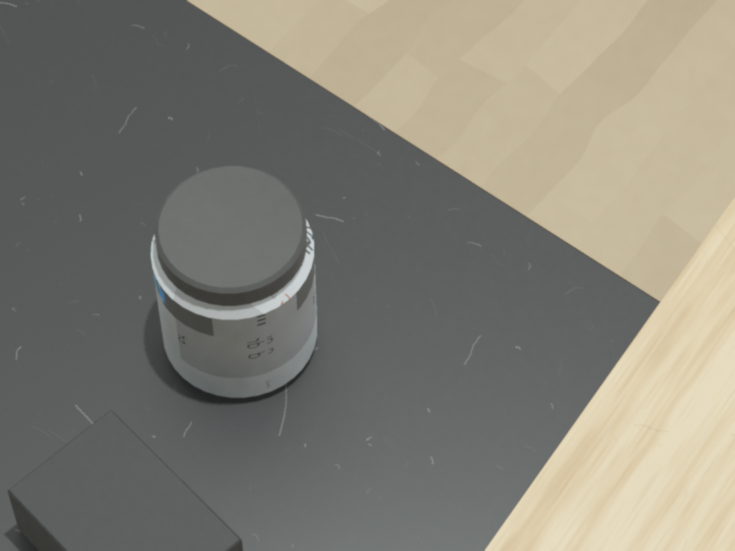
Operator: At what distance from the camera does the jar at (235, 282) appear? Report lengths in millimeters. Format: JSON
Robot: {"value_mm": 1063}
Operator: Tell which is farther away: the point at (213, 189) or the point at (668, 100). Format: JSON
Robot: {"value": "point at (668, 100)"}
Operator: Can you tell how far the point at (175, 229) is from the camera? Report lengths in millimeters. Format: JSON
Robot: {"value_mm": 1078}
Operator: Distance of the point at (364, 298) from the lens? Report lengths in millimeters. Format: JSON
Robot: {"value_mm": 1176}
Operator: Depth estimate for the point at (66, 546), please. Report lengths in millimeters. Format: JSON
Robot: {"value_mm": 1057}
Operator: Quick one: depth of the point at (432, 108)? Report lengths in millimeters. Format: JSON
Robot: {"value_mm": 2177}
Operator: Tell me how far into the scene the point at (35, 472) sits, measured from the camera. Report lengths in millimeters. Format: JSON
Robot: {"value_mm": 1077}
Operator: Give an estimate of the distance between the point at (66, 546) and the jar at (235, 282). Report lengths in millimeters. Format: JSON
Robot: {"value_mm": 142}
